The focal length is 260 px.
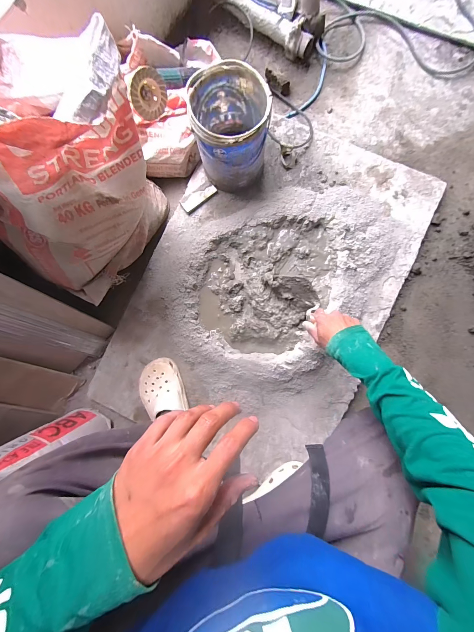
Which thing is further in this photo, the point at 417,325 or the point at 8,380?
the point at 417,325

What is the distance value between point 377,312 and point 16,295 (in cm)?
84.3

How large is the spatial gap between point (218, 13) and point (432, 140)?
0.727 meters

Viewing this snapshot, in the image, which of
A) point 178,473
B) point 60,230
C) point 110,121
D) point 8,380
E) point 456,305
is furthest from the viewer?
point 456,305

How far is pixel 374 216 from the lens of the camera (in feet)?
2.270

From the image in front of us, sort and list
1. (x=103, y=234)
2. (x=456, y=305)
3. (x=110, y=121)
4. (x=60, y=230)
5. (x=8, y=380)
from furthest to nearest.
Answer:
(x=456, y=305) → (x=8, y=380) → (x=103, y=234) → (x=60, y=230) → (x=110, y=121)

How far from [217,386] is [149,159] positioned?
0.612m

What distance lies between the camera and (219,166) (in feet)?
2.001

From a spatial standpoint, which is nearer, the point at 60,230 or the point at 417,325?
the point at 60,230

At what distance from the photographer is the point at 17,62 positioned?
1.247 feet

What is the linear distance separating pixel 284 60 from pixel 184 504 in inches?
42.04

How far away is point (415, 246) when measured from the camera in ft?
2.277

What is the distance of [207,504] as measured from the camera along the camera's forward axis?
186mm

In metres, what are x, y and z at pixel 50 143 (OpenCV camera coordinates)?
(-0.235, -0.218, 0.329)

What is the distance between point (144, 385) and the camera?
653 mm

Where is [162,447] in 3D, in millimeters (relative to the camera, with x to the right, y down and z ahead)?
(-61, 108, 215)

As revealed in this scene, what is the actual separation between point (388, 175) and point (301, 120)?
0.292m

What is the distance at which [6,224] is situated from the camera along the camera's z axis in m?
0.461

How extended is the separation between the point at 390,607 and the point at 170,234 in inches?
29.53

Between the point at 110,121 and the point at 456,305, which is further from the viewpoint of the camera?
the point at 456,305

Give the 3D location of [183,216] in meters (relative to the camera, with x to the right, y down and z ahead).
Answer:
(-0.148, -0.276, 0.725)

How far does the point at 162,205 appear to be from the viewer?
71.7cm

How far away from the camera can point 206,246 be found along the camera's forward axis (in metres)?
0.675
